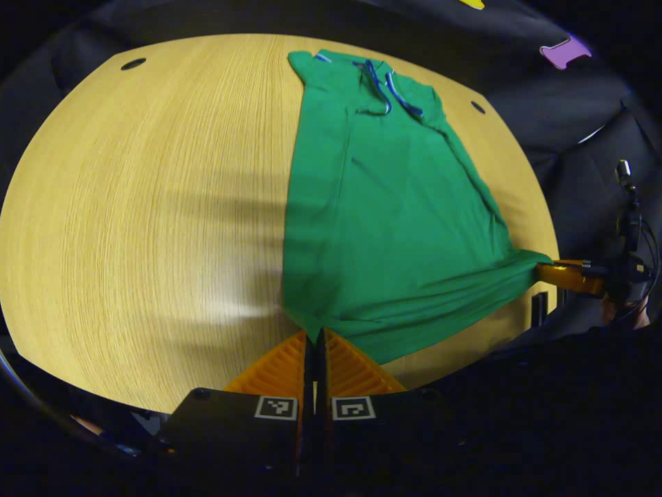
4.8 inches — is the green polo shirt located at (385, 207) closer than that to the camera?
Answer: No.
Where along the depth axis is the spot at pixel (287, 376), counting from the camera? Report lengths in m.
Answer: 0.091
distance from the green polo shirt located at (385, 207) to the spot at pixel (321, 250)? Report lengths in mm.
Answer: 98
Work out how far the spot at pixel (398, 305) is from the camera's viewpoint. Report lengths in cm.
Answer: 22.1
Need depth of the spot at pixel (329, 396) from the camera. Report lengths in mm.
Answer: 75
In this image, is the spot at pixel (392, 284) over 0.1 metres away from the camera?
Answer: Yes.
